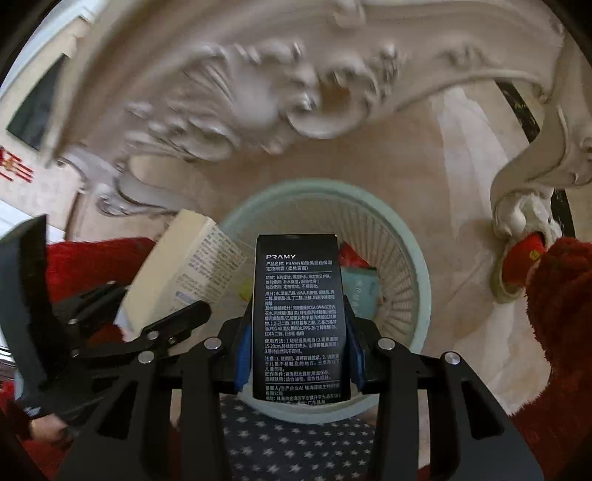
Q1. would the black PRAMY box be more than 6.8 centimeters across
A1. no

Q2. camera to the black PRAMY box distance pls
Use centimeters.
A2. ~9.1 centimeters

